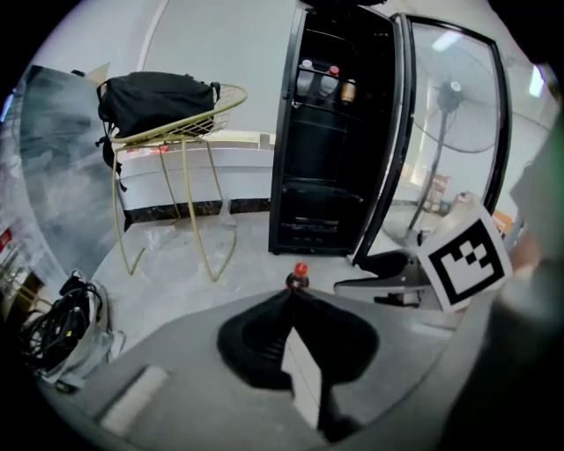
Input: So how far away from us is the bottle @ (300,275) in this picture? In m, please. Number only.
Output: 0.296
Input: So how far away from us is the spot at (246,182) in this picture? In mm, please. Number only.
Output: 792
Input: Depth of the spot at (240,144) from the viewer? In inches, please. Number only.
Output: 34.9
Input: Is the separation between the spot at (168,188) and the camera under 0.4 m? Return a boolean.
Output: false
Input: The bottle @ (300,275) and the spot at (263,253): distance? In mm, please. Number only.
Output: 312
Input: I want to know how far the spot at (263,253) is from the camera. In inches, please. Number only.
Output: 22.7
